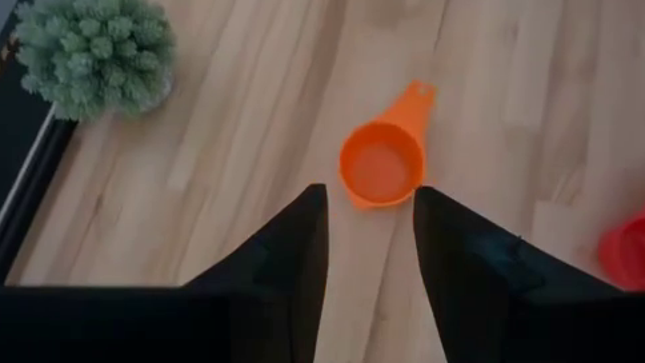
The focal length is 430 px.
Moving straight along its axis, the tool tip reaches the level of the orange cup at 383,163 after 13 in.
